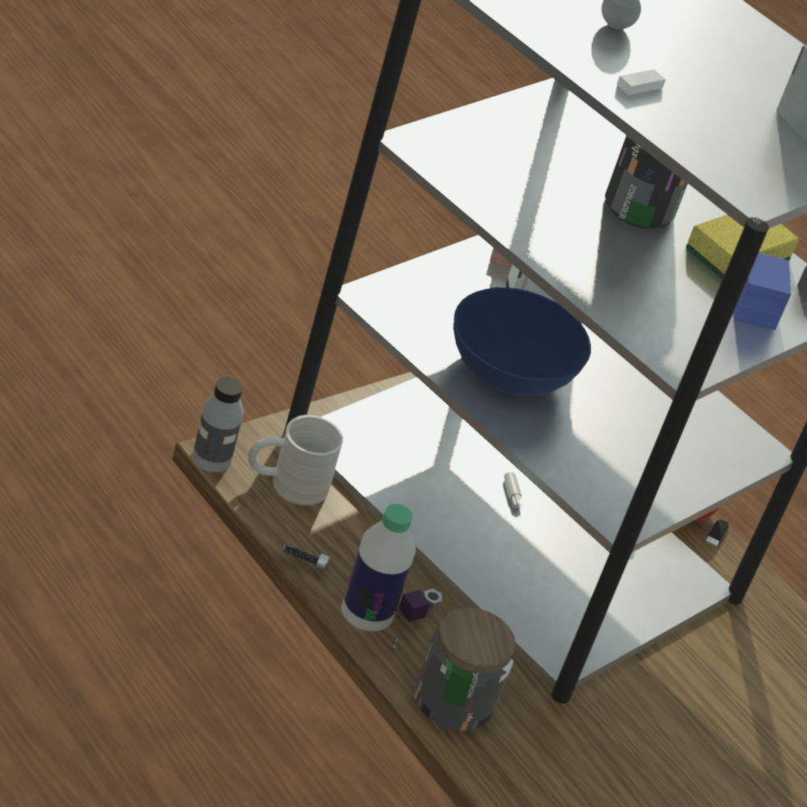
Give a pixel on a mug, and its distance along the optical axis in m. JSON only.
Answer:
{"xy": [303, 459], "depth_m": 2.500}

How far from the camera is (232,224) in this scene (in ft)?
13.708

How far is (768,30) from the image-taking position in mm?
2283

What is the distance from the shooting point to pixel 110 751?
3.182 m

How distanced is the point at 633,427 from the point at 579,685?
28.5cm

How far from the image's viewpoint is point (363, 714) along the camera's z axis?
3.345 meters

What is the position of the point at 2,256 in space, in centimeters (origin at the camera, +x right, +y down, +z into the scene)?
(-70.4, -25.9, 395.3)

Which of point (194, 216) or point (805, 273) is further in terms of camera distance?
point (194, 216)

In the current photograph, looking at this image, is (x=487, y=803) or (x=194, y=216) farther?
(x=194, y=216)

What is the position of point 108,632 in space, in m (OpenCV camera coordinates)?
(-0.439, 0.340, 3.350)

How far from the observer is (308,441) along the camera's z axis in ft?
8.413

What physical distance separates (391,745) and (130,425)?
2.443 ft

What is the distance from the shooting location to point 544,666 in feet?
7.954

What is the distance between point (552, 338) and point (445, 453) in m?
0.247

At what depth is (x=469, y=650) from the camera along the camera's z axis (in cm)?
228.5

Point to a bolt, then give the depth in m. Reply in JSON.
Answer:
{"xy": [308, 557], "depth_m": 2.465}

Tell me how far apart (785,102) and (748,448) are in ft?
1.475

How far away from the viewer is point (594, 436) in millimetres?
2401

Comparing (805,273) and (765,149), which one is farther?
(805,273)
